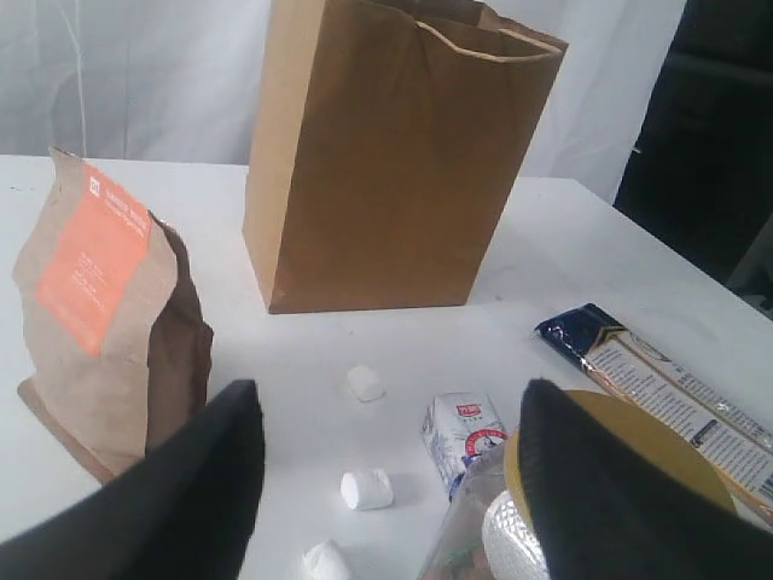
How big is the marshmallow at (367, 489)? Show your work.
Real size ~ 3.3 cm
Opposite edges: (341, 493), (391, 487)
Size in pixels = sqrt((391 - 341)**2 + (493 - 487)**2) = 50 px
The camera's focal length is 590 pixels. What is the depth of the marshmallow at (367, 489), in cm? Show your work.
Distance from the camera = focal length * real size / size in pixels = 590 * 3.3 / 50 = 38.9 cm
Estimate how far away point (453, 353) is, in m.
0.554
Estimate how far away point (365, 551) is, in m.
0.366
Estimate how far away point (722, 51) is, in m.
1.823
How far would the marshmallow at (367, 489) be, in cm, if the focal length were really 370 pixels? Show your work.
Distance from the camera = focal length * real size / size in pixels = 370 * 3.3 / 50 = 24.4 cm
